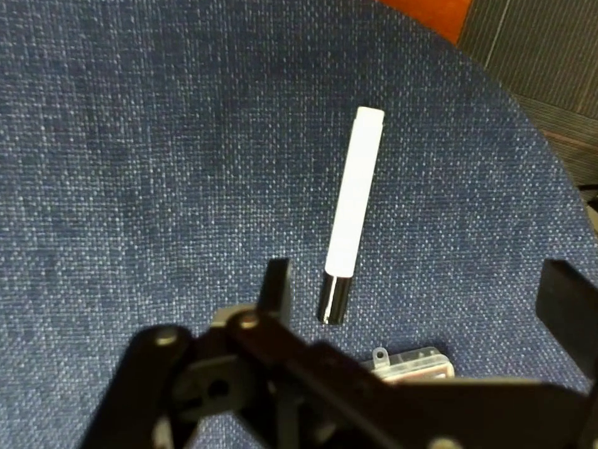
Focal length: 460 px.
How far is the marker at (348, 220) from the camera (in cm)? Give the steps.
True span ~ 13.5 cm
Edge pixels: (328, 323), (371, 108)
Span in the image = sqrt((371 - 328)**2 + (323 - 108)**2) = 219 px
Distance from the camera = focal length * true span / span in the image = 460 * 13.5 / 219 = 28.4 cm
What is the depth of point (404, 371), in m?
0.30
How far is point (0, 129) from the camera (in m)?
0.25
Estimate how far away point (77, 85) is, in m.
0.25
